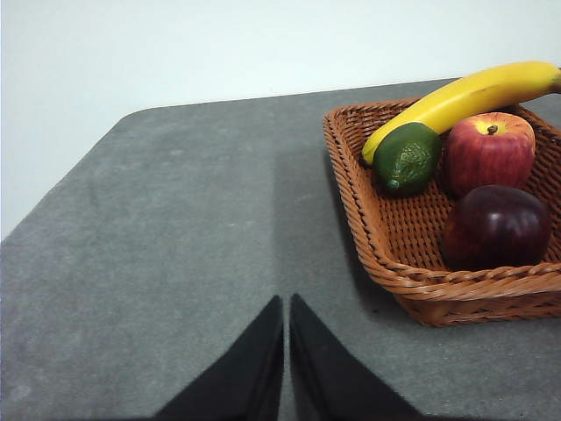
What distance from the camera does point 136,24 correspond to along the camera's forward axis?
635mm

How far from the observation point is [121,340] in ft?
0.89

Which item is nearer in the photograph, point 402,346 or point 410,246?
point 402,346

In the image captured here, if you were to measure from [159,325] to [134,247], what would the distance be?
106mm

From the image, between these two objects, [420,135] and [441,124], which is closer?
[420,135]

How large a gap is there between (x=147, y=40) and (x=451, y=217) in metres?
0.58

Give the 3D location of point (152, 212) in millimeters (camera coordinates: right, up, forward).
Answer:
(-137, -2, 408)

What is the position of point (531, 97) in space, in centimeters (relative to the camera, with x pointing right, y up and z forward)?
(22.6, 10.5, 36.9)

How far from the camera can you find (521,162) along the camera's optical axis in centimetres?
30.8

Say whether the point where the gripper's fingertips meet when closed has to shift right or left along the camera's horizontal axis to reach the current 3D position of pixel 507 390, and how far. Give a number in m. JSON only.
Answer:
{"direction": "right", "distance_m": 0.119}

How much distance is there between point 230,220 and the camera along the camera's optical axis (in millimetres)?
382

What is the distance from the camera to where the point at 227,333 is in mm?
267

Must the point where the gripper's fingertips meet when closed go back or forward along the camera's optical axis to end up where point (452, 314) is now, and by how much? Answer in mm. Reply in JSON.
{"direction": "forward", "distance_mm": 113}

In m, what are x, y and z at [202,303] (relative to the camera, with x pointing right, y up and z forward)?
(-0.062, -0.068, 0.293)

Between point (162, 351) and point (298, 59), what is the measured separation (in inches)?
21.69

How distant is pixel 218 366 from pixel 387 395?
3.4cm

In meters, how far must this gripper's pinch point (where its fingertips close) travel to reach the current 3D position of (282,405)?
0.12

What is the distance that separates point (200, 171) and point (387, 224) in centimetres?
24.4

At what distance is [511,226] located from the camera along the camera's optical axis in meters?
0.24

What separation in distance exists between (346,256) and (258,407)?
0.817 feet

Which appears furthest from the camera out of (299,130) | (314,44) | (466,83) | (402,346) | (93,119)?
(93,119)

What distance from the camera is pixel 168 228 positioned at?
380 mm

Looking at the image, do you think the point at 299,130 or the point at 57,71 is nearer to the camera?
the point at 299,130

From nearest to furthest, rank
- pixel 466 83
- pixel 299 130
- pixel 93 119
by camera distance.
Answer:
pixel 466 83
pixel 299 130
pixel 93 119

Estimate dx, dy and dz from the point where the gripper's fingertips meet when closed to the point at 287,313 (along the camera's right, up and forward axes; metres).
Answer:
(0.000, -0.042, 0.154)

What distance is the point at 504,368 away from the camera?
227mm

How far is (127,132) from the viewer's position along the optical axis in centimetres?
62.6
